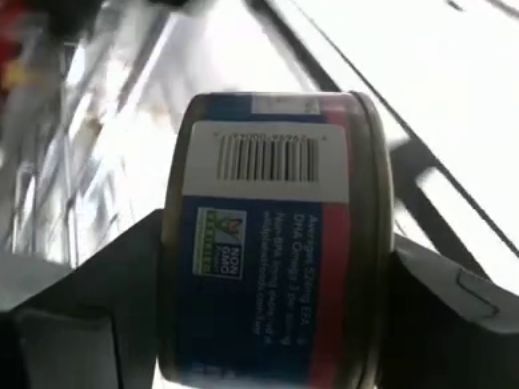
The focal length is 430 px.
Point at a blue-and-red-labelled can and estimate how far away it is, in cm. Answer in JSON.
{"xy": [276, 236], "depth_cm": 7.7}
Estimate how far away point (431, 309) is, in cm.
6.5
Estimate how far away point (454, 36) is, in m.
2.204
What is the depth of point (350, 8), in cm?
259.6
